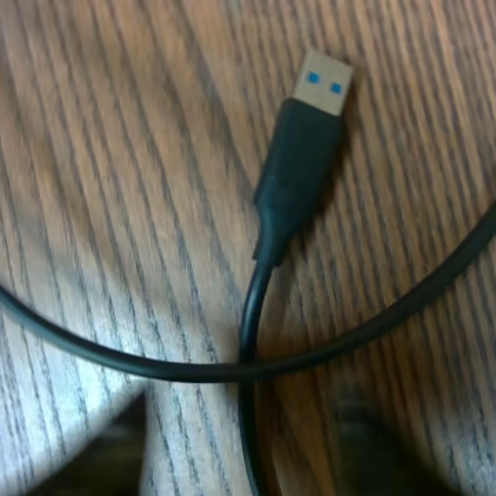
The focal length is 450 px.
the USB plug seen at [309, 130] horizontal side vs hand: right
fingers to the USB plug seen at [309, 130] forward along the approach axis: 0.034 metres
